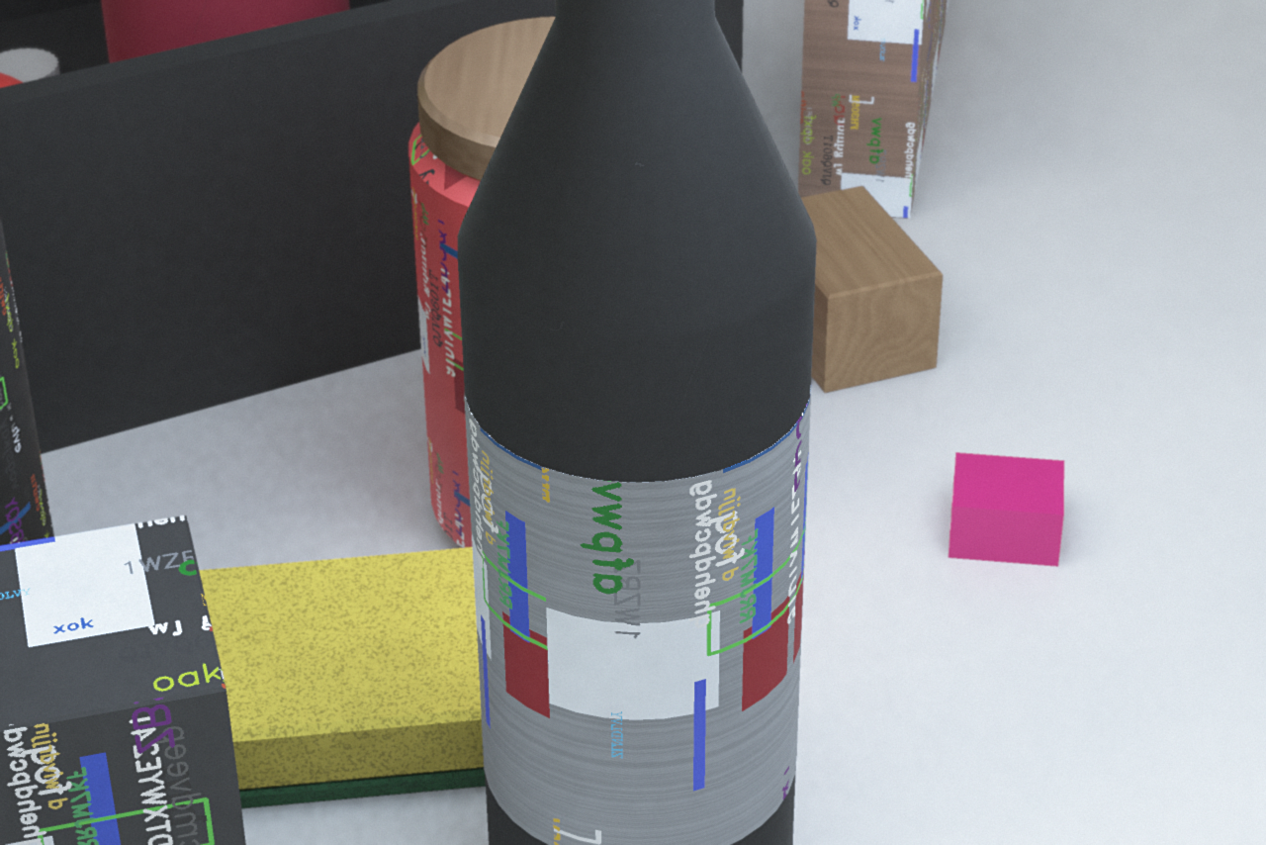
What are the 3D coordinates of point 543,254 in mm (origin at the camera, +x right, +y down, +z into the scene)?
(-18, -34, 527)

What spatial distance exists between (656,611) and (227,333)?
0.294 metres

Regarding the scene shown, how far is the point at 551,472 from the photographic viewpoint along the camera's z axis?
550 mm

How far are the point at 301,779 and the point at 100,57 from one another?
432 mm

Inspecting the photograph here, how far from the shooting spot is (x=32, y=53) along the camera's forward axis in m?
1.000

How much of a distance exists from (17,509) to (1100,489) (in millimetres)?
319

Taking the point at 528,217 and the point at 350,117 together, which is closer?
the point at 528,217

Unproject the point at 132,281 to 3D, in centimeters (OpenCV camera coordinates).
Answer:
(-15.1, -4.3, 79.4)

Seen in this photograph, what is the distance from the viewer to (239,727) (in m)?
0.669

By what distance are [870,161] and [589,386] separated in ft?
1.307

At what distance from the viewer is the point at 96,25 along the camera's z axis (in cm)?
104.3

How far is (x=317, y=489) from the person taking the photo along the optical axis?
79.6 cm

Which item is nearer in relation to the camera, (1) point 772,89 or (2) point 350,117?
(2) point 350,117

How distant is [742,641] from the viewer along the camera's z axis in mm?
580

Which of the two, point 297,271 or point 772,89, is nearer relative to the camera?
point 297,271

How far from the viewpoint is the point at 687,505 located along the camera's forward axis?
551 mm

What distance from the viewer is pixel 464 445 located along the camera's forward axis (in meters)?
0.738
